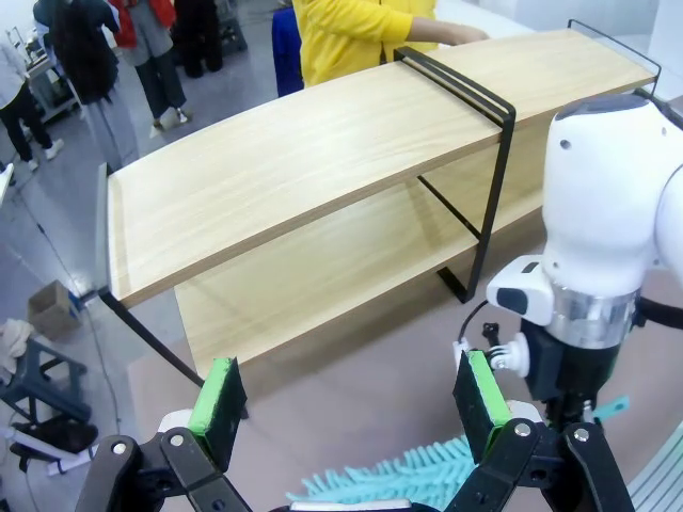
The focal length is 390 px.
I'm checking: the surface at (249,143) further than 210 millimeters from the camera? yes
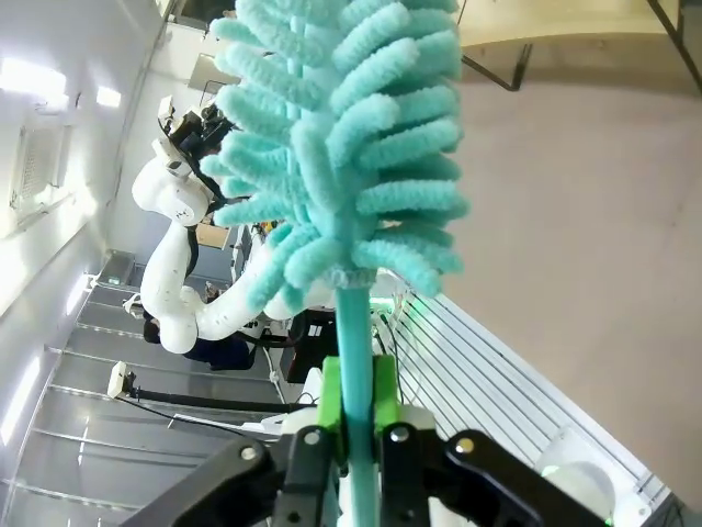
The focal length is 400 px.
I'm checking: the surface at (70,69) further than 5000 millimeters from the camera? no
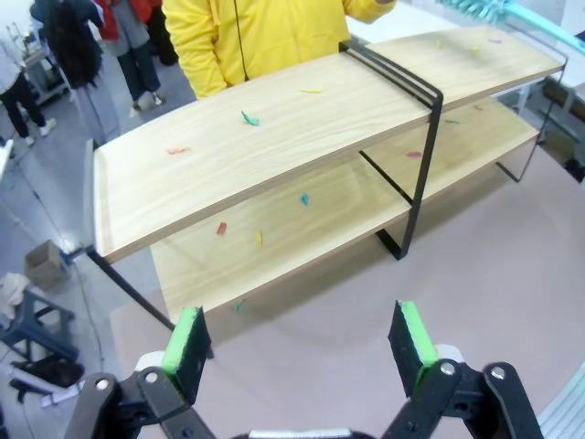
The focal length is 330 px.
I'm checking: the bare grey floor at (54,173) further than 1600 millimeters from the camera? yes
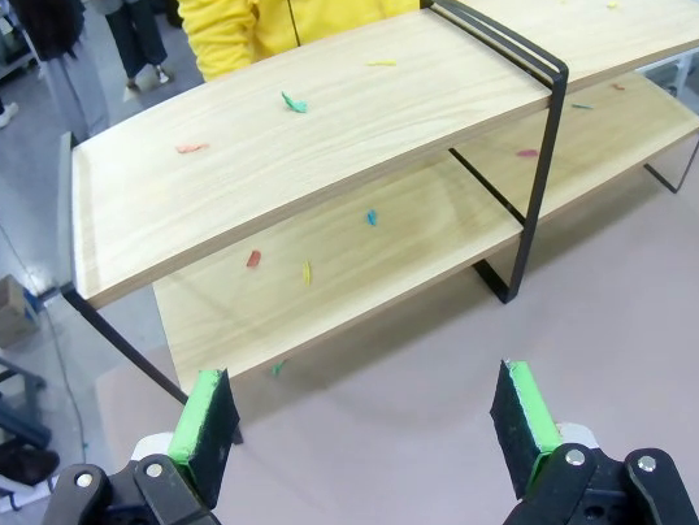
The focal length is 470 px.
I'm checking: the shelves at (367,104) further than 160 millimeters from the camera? yes
